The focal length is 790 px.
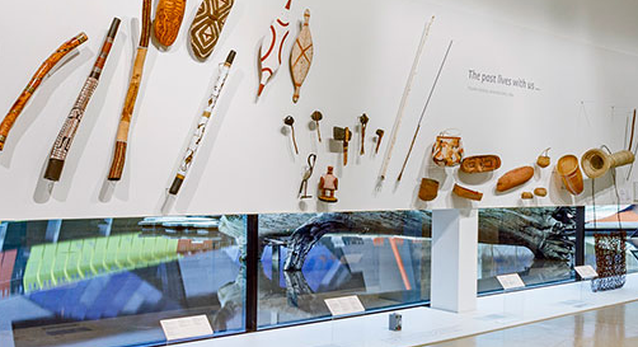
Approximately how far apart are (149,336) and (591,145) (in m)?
5.16

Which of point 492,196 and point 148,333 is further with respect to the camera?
point 492,196

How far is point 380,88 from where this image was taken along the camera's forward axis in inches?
259

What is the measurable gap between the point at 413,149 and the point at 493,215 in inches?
84.8

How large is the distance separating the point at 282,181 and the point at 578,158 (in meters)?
3.90

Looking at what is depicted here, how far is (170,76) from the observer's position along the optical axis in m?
5.49

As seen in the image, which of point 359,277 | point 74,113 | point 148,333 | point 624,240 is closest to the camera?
point 74,113

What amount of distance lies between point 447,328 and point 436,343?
0.42m

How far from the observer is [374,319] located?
6.99 metres

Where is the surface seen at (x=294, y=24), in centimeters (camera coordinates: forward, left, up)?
(601, 17, 113)

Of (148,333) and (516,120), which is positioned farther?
(516,120)

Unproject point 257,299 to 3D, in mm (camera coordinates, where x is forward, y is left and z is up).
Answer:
(6489, 450, -977)

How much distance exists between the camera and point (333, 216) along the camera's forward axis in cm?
700

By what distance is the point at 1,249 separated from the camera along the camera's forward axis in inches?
215

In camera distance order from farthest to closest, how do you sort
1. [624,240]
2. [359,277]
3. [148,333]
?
[624,240] > [359,277] > [148,333]

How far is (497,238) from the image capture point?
8703 mm

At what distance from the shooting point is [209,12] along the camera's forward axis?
219 inches

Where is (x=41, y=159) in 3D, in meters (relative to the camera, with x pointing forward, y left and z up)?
(5.04, 1.62, 0.10)

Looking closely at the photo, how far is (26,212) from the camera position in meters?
5.03

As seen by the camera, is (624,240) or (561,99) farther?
(624,240)

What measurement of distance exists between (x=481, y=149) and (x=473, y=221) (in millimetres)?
687

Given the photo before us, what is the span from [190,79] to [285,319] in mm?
2228

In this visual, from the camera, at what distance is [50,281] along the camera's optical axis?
564 cm
